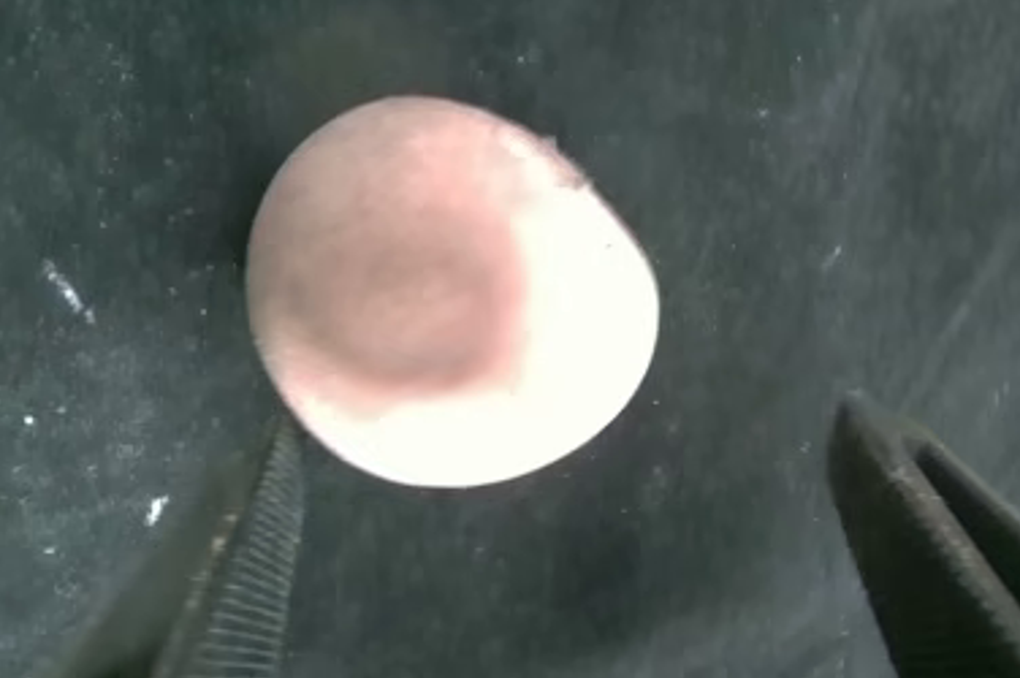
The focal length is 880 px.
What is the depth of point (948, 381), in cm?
31.2
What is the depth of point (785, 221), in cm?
23.4
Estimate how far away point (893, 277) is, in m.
0.271
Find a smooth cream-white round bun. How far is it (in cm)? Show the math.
Position in the image: (451, 296)
Edges: (311, 135), (565, 453)
Size in pixels = sqrt((565 - 311)^2 + (453 - 135)^2) = 407 px
Physical size ≈ 6.3 cm
Depth = focal length * physical size / size in pixels = 880 * 6.3 / 407 = 13.6 cm
